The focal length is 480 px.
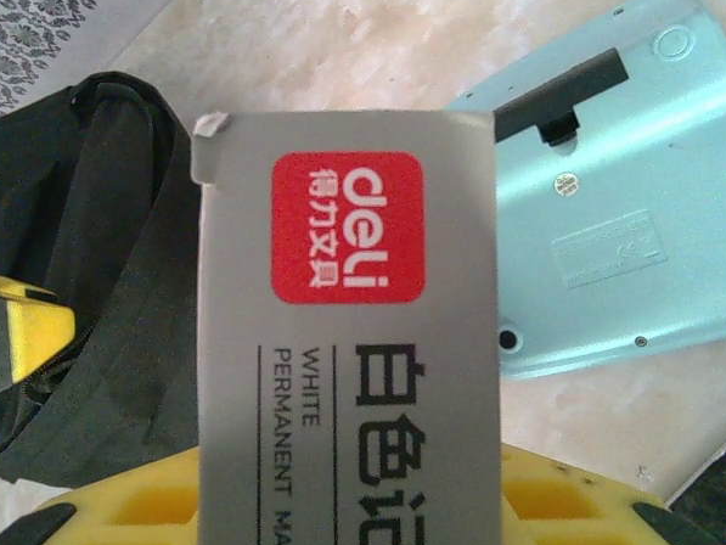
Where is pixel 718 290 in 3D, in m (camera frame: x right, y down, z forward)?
(0.119, 0.006, 0.161)

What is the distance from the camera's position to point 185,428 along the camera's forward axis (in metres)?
0.29

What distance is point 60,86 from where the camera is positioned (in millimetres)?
611

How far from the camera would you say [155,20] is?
50.7 centimetres

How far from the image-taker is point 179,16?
0.47m

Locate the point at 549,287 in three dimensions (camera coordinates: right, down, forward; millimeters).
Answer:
(74, 6, 191)

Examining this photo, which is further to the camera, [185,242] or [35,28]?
[35,28]

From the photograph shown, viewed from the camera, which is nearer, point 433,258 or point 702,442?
point 433,258

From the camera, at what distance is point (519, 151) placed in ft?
0.64

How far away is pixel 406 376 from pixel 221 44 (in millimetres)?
436

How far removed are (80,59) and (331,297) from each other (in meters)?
0.69

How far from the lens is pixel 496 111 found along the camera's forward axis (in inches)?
8.13

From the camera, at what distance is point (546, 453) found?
195 mm

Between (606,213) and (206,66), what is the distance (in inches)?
14.59

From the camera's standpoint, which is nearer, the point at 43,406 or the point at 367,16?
the point at 43,406

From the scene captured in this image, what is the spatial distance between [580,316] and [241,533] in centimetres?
16.4

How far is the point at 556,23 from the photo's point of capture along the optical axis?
0.23 meters

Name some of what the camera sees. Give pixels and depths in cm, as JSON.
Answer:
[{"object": "grey marker box", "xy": [347, 280], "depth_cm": 5.1}]
